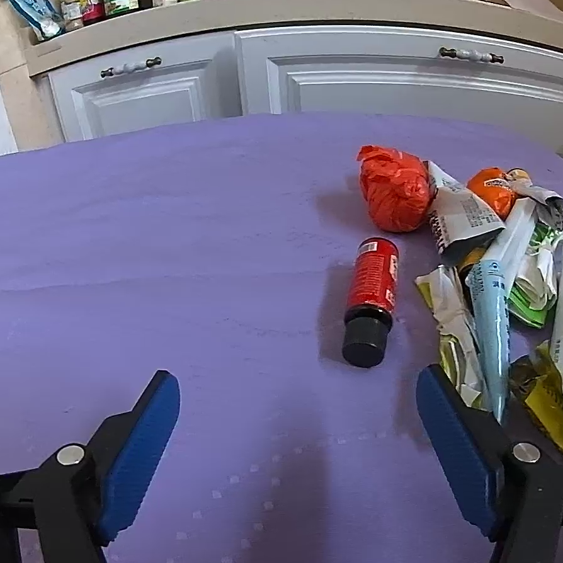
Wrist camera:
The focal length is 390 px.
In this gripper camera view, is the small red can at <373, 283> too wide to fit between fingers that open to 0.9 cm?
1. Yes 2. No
1
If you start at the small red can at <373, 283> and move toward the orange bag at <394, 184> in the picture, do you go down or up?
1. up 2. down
1
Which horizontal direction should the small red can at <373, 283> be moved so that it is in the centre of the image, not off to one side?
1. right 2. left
2
